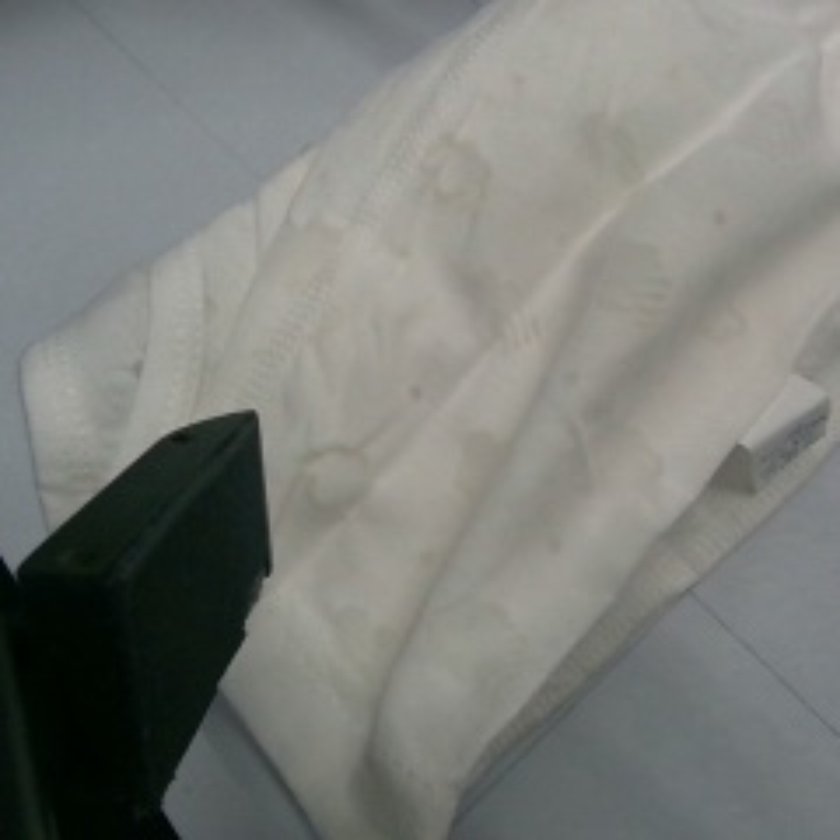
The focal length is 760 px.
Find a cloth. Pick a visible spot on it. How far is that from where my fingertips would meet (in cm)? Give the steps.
Where the fingertips would meet: pixel (548, 463), depth ≈ 11.2 cm
Cloth: pixel (663, 204), depth ≈ 14.7 cm
Ahead = object depth − fingertip depth = 14.7 − 11.2 = 3.5 cm
Right of the fingertips ≈ 2.5 cm
Down from the fingertips ≈ -4.8 cm
Total distance = √(ahead² + right² + down²) = √(3.5² + 2.5² + (-4.8)²) = 6.4 cm
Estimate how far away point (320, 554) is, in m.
0.141
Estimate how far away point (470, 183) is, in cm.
15.3
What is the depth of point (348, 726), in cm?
13.2
